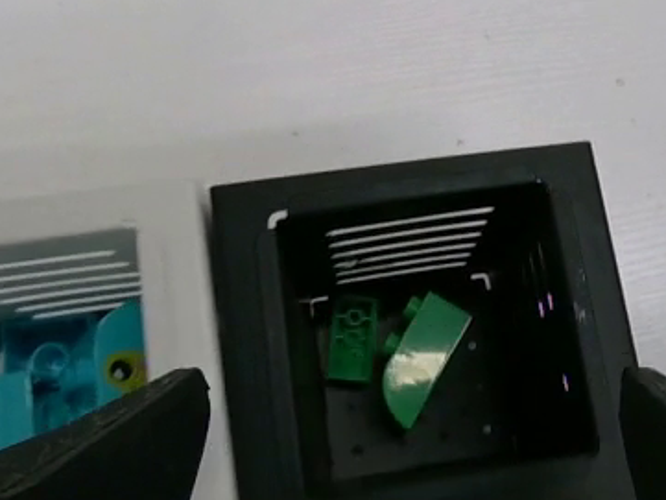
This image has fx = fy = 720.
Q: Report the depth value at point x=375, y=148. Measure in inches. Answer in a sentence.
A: The estimated depth of point x=375, y=148 from the camera is 13.4 in.
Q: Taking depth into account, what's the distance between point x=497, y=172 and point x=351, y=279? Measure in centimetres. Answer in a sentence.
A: The segment joining point x=497, y=172 and point x=351, y=279 has a length of 8.9 cm.
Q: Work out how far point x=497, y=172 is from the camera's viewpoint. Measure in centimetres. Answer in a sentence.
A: The depth of point x=497, y=172 is 19.7 cm.
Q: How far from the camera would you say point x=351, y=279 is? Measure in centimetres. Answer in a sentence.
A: Relative to the camera, point x=351, y=279 sits at a depth of 27.0 cm.
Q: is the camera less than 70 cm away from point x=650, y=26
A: Yep.
